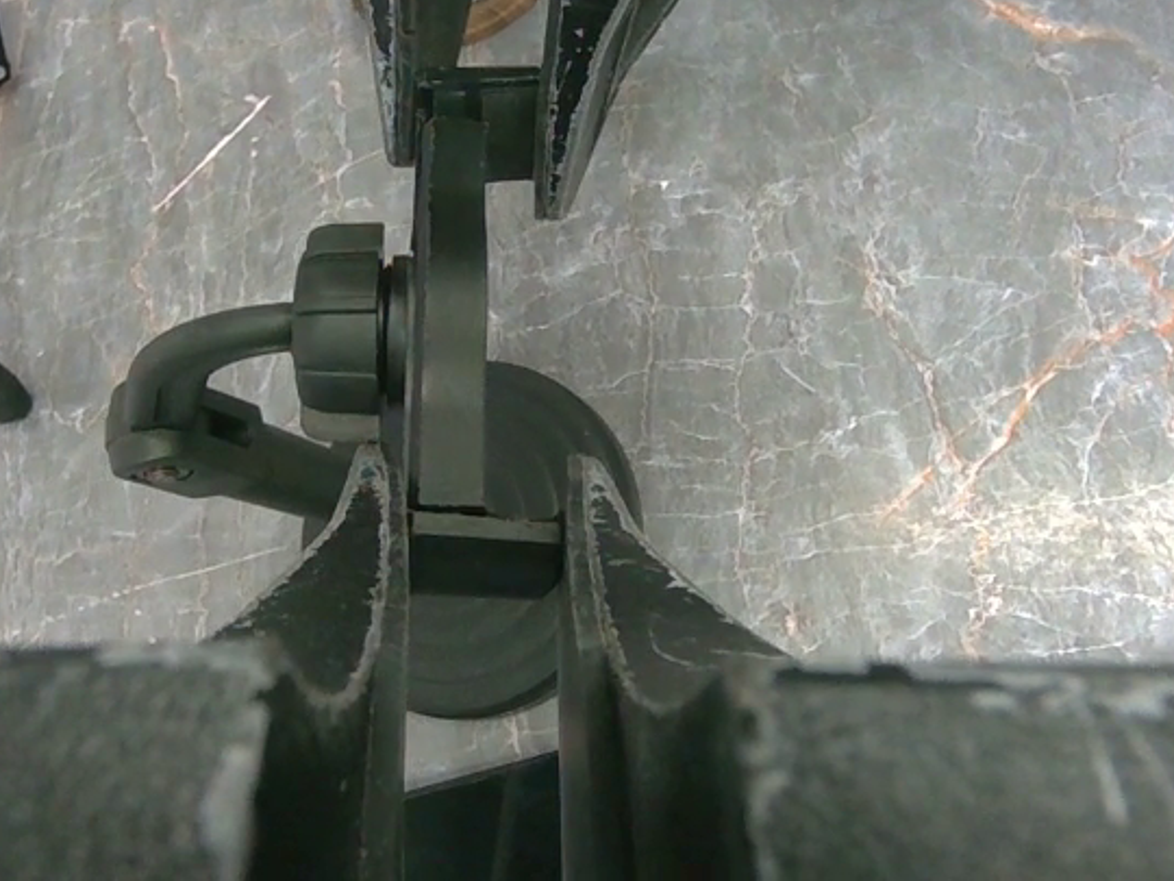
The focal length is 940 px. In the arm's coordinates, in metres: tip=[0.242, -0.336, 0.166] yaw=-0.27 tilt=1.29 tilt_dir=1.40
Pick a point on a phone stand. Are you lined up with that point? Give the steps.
Phone stand: pixel (448, 338)
Spot straight below the gripper: (509, 479)
Error right in the picture ≈ 0.000 m
Error up in the picture ≈ 0.014 m
Picture right, in the arm's axes = (cos(yaw), sin(yaw)) = (cos(-0.27), sin(-0.27)) = (0.964, -0.267)
Picture up, in the arm's axes = (-sin(yaw), cos(yaw)) = (0.267, 0.964)
Move = error right × picture right + error up × picture up = 0.000 × (0.964, -0.267) + 0.014 × (0.267, 0.964) = (0.004, 0.013) m
Target = tip + move = (0.242, -0.336) + (0.004, 0.013) = (0.246, -0.323) m
Length of the move = √(0.004² + 0.013²) = 0.014 m
Lined up (within 0.02 m)? 0.014 < 0.02, so yes
